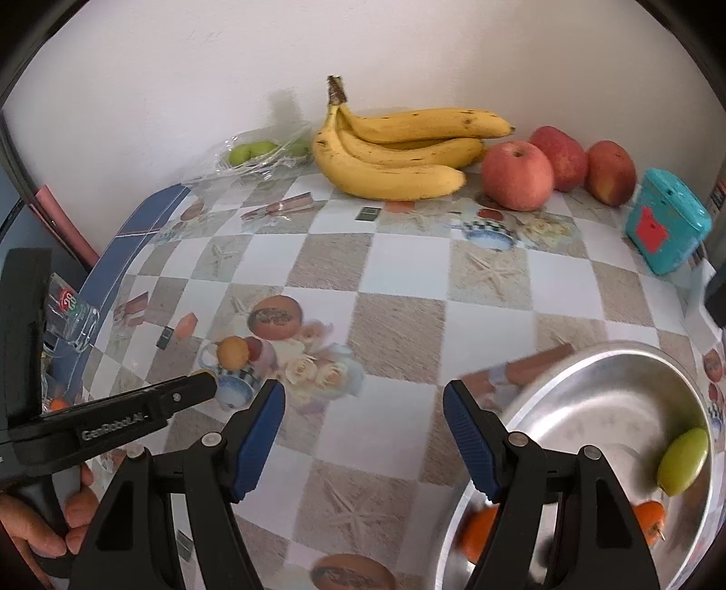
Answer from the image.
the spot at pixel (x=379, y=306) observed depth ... 20 centimeters
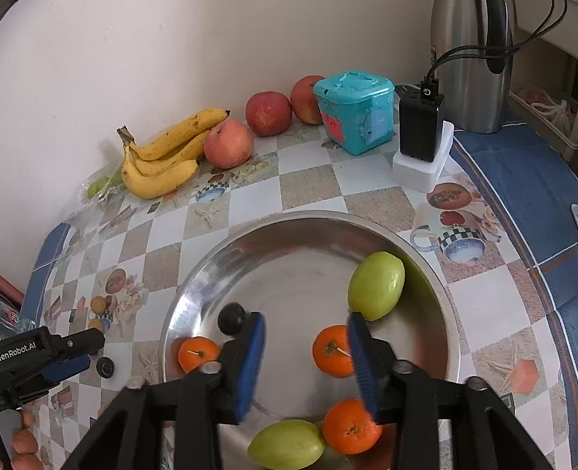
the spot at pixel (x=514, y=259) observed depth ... 17 centimeters
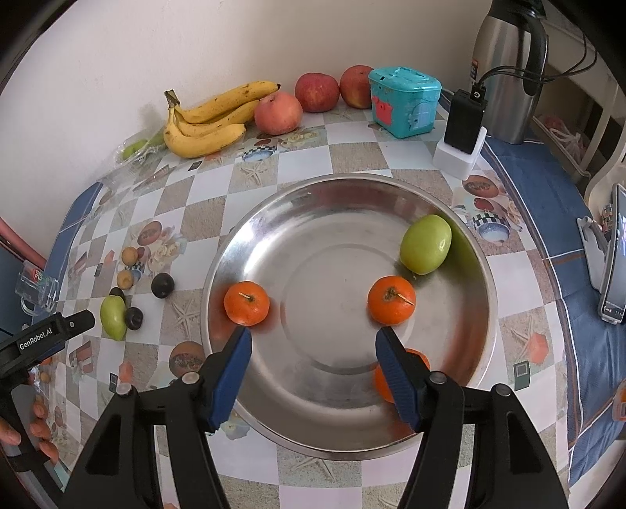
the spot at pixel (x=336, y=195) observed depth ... 22 centimeters
